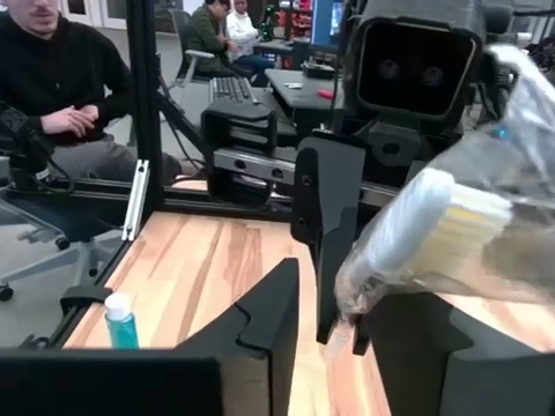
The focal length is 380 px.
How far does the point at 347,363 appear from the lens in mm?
469

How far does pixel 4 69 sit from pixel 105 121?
1.161 feet

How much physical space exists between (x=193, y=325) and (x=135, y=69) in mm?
429

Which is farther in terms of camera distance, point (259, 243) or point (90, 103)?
point (90, 103)

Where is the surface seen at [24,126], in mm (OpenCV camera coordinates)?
(-453, -146, 695)

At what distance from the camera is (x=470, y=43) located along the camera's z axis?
145 mm

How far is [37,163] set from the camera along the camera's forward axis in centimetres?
74.6

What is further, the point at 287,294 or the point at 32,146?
the point at 32,146

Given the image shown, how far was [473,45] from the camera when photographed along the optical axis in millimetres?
145

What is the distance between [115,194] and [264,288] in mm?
767

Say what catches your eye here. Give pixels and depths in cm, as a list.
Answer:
- person (43, 81): 133.9 cm

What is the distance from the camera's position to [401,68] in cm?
16.1

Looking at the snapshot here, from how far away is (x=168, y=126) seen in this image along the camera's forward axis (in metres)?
0.733

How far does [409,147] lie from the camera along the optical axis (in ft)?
0.548

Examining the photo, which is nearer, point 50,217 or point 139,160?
point 139,160

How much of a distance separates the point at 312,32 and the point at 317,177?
1440 mm

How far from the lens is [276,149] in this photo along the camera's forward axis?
20.2 centimetres

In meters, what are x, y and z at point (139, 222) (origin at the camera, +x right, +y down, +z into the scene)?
(-0.250, 0.026, 0.695)
